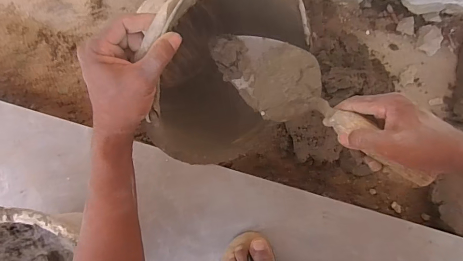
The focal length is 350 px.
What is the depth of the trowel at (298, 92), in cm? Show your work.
Edges: (211, 42), (434, 179)
True size ≈ 31.5 cm
Apparent size = √((434 - 211)² + (179 - 42)²) = 262 px
Distance from the camera = focal length · true size / apparent size = 350 · 31.5 / 262 = 42.1 cm
